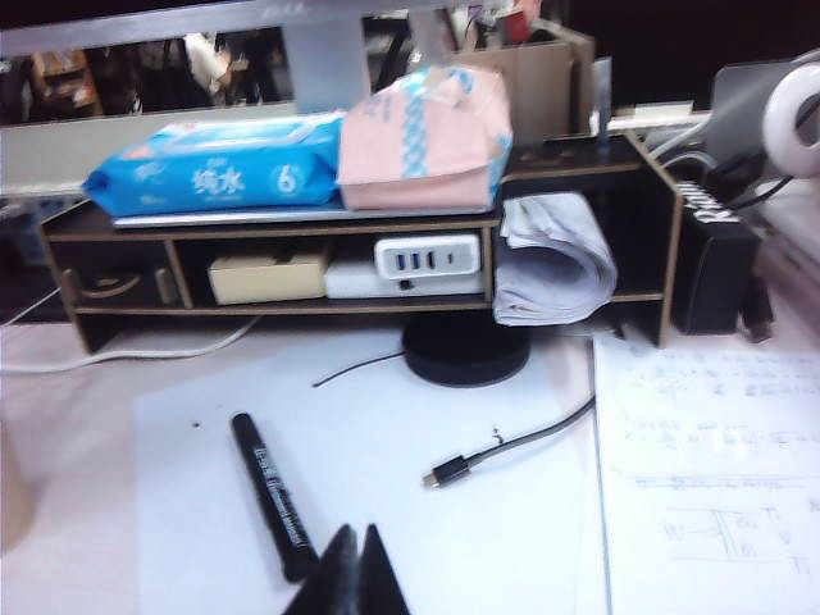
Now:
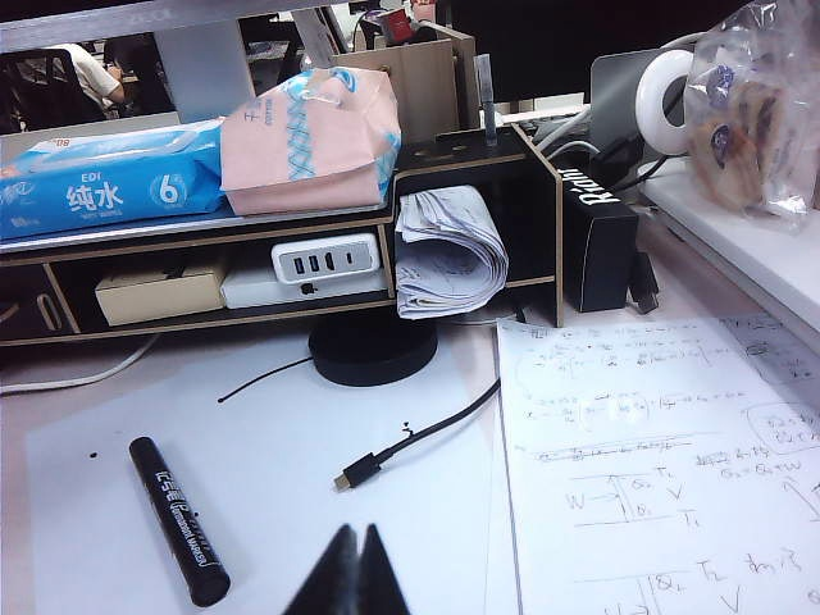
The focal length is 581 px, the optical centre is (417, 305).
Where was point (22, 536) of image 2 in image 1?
[129, 493]
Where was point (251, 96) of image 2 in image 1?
[367, 92]
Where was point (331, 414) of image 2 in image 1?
[420, 411]
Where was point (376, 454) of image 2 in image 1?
[466, 457]
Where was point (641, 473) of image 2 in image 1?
[747, 512]
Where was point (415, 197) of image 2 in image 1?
[520, 202]
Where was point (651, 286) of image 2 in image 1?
[766, 314]
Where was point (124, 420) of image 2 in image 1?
[226, 394]
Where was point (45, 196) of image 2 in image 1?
[174, 177]
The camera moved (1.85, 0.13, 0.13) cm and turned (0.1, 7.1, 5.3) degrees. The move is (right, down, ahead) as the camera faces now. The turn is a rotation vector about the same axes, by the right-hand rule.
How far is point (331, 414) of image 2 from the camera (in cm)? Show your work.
In image 1: (420, 411)
Lens distortion: small
With the camera's turn undone = (420, 411) rotated by (-0.1, -7.1, -5.3) degrees = (358, 415)
Shift in x = 358 - 331 = 27 px
Pixels from centre = 358 - 417 = -59 px
Depth = (focal length * move right - pixels from centre * move ahead) / shift = (581 * 1.85 - (-59) * 0.13) / 27 = (1074.85 - (-7.67)) / 27 = 1082.52 / 27 = 40.1 cm
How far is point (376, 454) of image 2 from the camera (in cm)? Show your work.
In image 1: (466, 457)
Lens distortion: small
With the camera's turn undone = (466, 457) rotated by (-0.1, -7.1, -5.3) degrees = (408, 456)
Shift in x = 408 - 376 = 32 px
Pixels from centre = 408 - 417 = -9 px
Depth = (focal length * move right - pixels from centre * move ahead) / shift = (581 * 1.85 - (-9) * 0.13) / 32 = (1074.85 - (-1.17)) / 32 = 1076.02 / 32 = 33.6 cm
